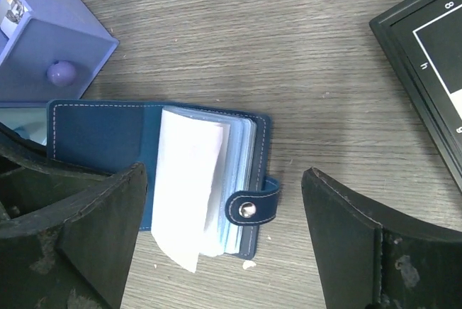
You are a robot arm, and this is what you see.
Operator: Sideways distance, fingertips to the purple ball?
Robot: 11.7 centimeters to the left.
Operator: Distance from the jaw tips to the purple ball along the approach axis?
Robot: 9.1 centimeters.
